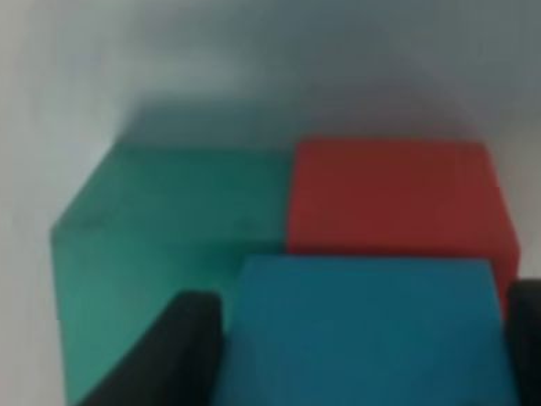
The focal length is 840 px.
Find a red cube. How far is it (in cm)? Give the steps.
Pixel: (395, 193)
Edges: (292, 170), (515, 237)
Apparent span = √((515 − 292)² + (237 − 170)²) = 233 px
True span ≈ 4.4 cm
Depth = focal length × true span ÷ apparent span = 840 × 4.4 ÷ 233 = 15.9 cm
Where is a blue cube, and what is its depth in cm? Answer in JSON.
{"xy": [363, 358], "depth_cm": 12.0}
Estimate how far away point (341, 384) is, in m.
0.116
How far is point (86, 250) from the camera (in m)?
0.146
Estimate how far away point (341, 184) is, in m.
0.159
